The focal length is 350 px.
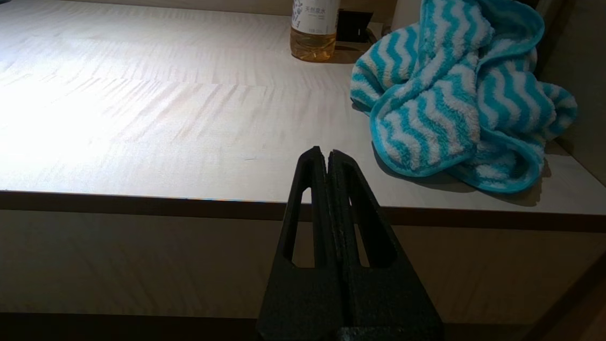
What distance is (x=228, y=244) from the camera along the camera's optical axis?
291 mm

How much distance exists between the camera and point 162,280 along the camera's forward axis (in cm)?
31.5

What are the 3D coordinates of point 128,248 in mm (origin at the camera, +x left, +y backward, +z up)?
(146, -290, -65)

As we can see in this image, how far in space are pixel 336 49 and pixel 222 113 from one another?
0.861 feet

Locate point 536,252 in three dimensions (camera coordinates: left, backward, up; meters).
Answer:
(-0.207, -0.307, -0.073)

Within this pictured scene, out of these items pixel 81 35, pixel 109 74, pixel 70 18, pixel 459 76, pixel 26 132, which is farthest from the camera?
pixel 70 18

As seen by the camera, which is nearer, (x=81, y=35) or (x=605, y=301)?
(x=605, y=301)

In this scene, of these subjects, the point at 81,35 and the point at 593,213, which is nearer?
the point at 593,213

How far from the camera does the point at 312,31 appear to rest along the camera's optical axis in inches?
18.74

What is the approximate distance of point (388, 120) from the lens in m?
0.323

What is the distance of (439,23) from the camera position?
318 millimetres

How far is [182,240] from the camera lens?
0.287m

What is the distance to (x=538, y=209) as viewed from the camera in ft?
0.934

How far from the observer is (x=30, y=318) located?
35.4 centimetres

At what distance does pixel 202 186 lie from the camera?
0.909 feet

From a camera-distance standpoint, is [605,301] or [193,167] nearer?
[193,167]

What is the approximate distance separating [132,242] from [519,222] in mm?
321

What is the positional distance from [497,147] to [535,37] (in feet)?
0.365

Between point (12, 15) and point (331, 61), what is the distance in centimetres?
52.6

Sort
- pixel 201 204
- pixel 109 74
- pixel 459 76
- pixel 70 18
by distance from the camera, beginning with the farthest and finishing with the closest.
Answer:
pixel 70 18, pixel 109 74, pixel 459 76, pixel 201 204

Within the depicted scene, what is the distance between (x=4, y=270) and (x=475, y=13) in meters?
0.478

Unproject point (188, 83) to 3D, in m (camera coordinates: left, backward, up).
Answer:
(0.138, -0.420, 0.104)

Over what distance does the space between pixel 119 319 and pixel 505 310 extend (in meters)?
0.396
